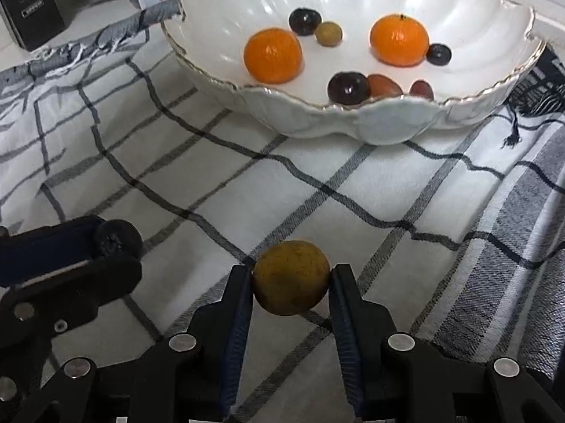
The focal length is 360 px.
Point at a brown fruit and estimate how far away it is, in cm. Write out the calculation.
Pixel: (292, 270)
Endpoints: (252, 278), (329, 278)
Size in pixels = 329 - 252 = 77 px
Actual size ≈ 2.6 cm
Distance from the camera = focal length * actual size / size in pixels = 360 * 2.6 / 77 = 12.2 cm
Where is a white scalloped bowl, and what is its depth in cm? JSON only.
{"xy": [486, 30], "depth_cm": 25.4}
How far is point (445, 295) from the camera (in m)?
0.142
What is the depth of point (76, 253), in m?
0.122
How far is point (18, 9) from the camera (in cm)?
40.5
